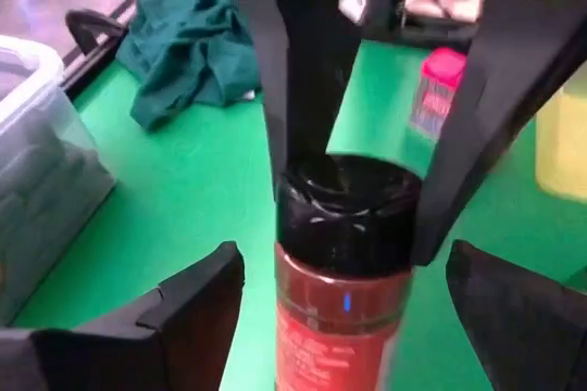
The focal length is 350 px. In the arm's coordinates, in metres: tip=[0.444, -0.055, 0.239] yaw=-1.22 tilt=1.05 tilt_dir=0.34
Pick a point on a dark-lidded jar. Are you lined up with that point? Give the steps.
Dark-lidded jar: at (348, 194)
Going straight down, the gripper lands at: (344, 260)
Error right in the image ≈ -0.001 m
Error up in the image ≈ 0.004 m
Image right, in the arm's axes = (cos(yaw), sin(yaw)) = (cos(-1.22), sin(-1.22)) = (0.344, -0.939)
Image up, in the arm's axes = (-sin(yaw), cos(yaw)) = (0.939, 0.344)
Move = error right × image right + error up × image up = -0.001 × (0.344, -0.939) + 0.004 × (0.939, 0.344) = (0.003, 0.002) m
Goal = tip + move = (0.444, -0.055) + (0.003, 0.002) = (0.447, -0.053) m
Distance to move = √(0.003² + 0.002²) = 0.004 m
Lined up (within 0.02 m)? 0.004 < 0.02, so yes
